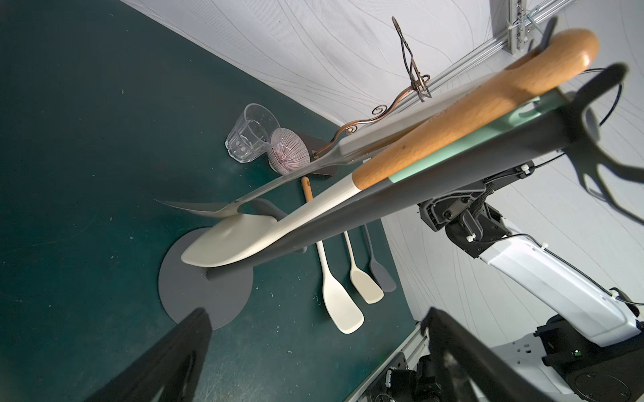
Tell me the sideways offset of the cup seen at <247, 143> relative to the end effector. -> 13 cm to the left
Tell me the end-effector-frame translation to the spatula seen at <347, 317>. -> 6 cm to the right, then 34 cm down, then 25 cm forward
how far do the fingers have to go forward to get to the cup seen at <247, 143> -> roughly 35 cm
